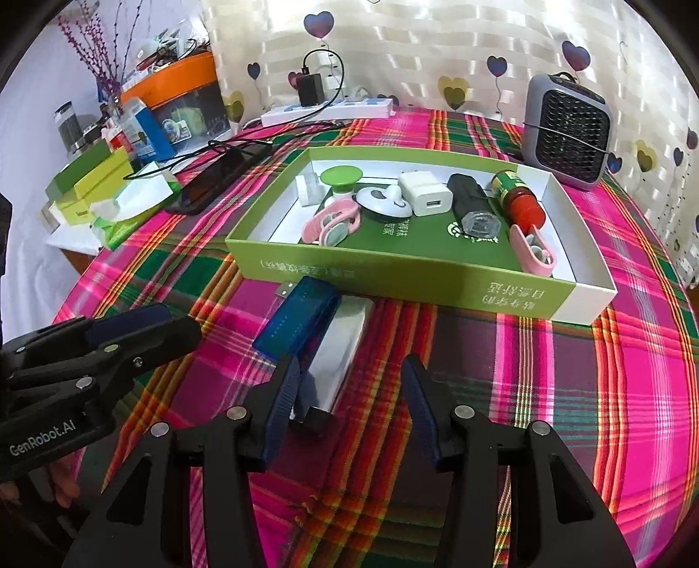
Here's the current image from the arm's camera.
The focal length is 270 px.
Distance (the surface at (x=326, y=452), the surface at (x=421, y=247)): 13.8 cm
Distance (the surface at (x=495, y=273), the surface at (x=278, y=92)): 63.1 cm
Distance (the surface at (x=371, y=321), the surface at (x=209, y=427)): 10.1 cm
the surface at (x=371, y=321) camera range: 14.6 cm
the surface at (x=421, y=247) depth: 17.6 cm
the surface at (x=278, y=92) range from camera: 48.3 cm
